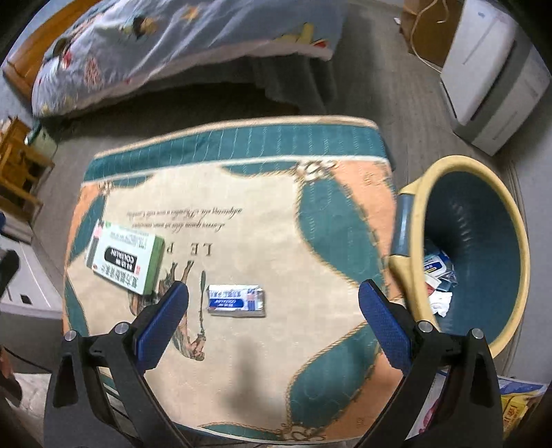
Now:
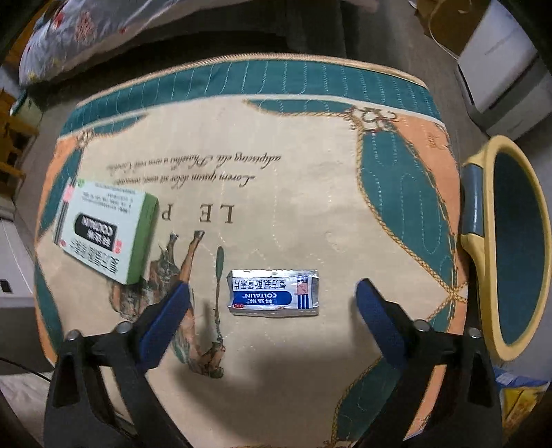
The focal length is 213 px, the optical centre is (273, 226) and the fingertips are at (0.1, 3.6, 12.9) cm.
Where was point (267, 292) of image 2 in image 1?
[230, 299]
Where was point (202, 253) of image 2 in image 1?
[192, 275]
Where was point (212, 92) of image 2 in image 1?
[198, 159]
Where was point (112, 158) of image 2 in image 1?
[130, 207]
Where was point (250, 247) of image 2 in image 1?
[222, 271]
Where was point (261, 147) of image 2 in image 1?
[229, 203]
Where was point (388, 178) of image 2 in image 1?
[321, 218]
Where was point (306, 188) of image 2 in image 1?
[259, 230]
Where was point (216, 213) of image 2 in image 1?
[200, 249]
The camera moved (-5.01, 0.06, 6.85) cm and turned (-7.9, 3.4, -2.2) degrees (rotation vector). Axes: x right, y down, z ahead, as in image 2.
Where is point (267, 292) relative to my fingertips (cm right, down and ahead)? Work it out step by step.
Match in image 1: (230, 299)
Lens distortion: small
With the camera's turn undone = (230, 299) rotated by (7.9, -3.4, 2.2) degrees = (216, 266)
Disparity in x = 216 - 267 = -51 px
Pixels from centre = 216 - 273 = -57 px
Depth = (focal length · move right - pixels from centre · move ahead) / disparity = (213 · (-5.01) - (-57) · 6.85) / (-51) = (-1067.13 - (-390.45)) / (-51) = -676.68 / (-51) = 13.3 cm
Right of the camera ≈ -0.4 cm
Down from the camera ≈ 4.3 cm
From the fingertips = (right, down, depth) - fingertips = (-0.4, 4.3, 13.3) - (0.1, 3.6, 12.9) = (-0.5, 0.7, 0.4) cm
Between the fingers? yes
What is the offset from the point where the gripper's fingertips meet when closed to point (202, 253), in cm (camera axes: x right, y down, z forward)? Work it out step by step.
Match in image 1: (192, 275)
Lens distortion: too large to triangulate
Estimated depth ≈ 14.0 cm
Right of the camera ≈ -4.9 cm
Down from the camera ≈ 1.9 cm
From the fingertips = (right, down, depth) - fingertips = (-4.9, 1.9, 14.0) - (0.1, 3.6, 12.9) = (-5.0, -1.7, 1.1) cm
Between the fingers? no
